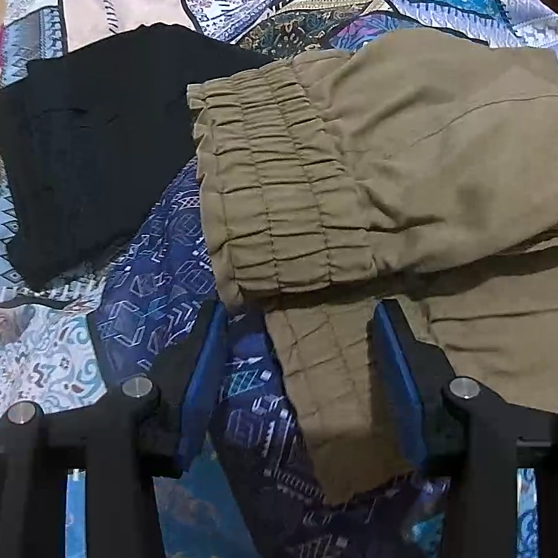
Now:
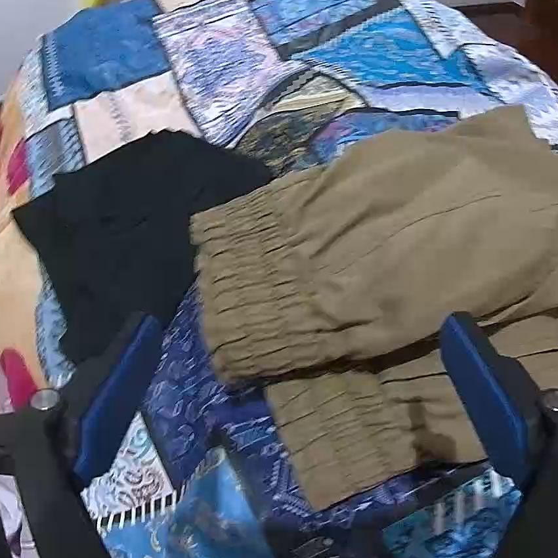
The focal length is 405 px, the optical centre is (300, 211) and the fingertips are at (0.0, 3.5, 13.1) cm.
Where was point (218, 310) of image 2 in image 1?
[224, 190]
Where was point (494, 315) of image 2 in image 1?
out of view
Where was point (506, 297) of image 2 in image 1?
out of view
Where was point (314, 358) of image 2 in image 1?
[366, 268]
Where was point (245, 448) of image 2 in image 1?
[227, 400]
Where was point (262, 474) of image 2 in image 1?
[250, 438]
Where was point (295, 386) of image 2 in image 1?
[312, 317]
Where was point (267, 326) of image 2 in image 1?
[297, 217]
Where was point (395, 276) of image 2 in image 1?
[473, 163]
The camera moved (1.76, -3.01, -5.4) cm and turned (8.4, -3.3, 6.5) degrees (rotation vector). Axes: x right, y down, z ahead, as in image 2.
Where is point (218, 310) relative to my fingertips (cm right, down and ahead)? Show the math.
In image 1: (224, 190)
Lens distortion: too large to triangulate
Depth by eye ≈ 17.9 cm
Right of the camera ≈ -3.8 cm
Down from the camera ≈ 4.6 cm
Offset = (right, down, depth) - fingertips = (-3.8, 4.6, 17.9) - (0.0, 3.5, 13.1) = (-3.8, 1.1, 4.8) cm
Is that point where the fingertips would close? no
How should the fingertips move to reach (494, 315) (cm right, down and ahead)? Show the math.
In image 1: out of view, so can't triangulate
Depth by eye ≈ 17.2 cm
Right of the camera ≈ 9.2 cm
Down from the camera ≈ 5.0 cm
Offset = (right, down, depth) - fingertips = (9.2, 5.0, 17.2) - (0.0, 3.5, 13.1) = (9.2, 1.5, 4.1) cm
Is that point where the fingertips would close? no
